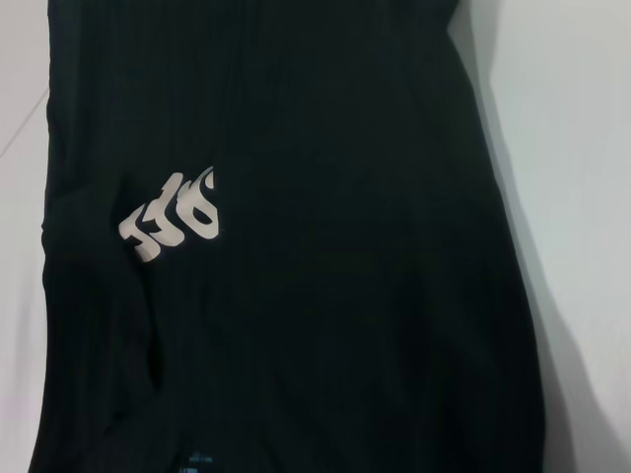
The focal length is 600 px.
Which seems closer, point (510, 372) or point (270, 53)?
point (510, 372)

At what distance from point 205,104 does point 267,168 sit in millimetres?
90

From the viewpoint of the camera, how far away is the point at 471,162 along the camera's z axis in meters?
0.216

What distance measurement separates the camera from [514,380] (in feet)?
0.645

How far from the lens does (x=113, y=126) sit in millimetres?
465

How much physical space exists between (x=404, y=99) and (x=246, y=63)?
0.117 metres

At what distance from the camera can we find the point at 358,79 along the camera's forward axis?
256 millimetres

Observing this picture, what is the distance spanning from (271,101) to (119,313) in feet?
0.625

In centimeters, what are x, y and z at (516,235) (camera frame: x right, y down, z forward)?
(6.8, -0.2, 20.9)

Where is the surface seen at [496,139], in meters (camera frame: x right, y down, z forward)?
(0.063, -0.036, 0.217)

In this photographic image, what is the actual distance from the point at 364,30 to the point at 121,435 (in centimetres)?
29.6

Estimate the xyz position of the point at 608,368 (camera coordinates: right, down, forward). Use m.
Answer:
(0.086, 0.039, 0.181)

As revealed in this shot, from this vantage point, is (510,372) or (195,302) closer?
(510,372)

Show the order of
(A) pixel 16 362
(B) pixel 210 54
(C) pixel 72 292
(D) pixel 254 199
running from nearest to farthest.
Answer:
1. (D) pixel 254 199
2. (B) pixel 210 54
3. (C) pixel 72 292
4. (A) pixel 16 362

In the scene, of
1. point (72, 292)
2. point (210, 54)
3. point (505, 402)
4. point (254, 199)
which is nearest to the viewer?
point (505, 402)

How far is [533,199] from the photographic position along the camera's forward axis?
8.06 inches

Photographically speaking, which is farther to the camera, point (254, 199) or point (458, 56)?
point (254, 199)

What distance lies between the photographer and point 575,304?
0.627ft

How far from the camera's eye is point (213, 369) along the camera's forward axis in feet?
1.027

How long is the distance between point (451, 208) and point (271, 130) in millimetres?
114

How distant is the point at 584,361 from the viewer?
0.614ft

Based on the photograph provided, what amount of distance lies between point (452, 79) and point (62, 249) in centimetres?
35.3

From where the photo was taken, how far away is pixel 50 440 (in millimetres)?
450
